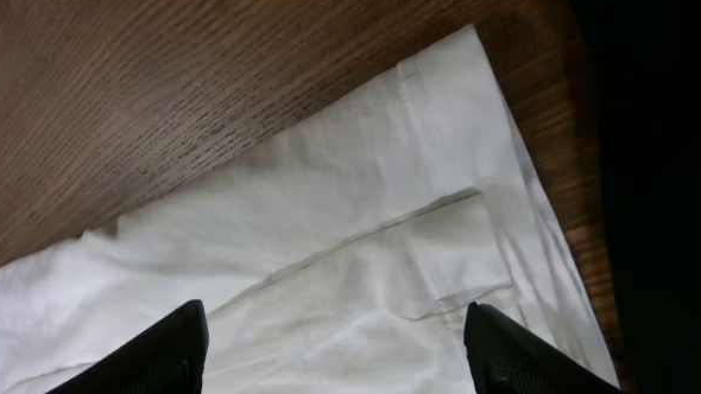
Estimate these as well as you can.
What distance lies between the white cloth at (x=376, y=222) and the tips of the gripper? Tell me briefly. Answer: The white cloth at (x=376, y=222) lies roughly 50mm from the fingertips.
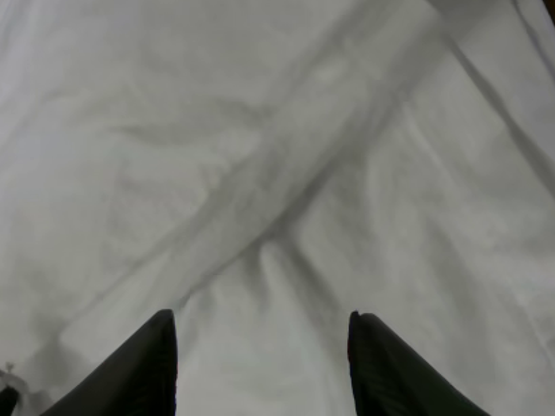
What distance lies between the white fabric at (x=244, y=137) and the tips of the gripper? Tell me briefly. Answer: The white fabric at (x=244, y=137) lies roughly 109mm from the fingertips.
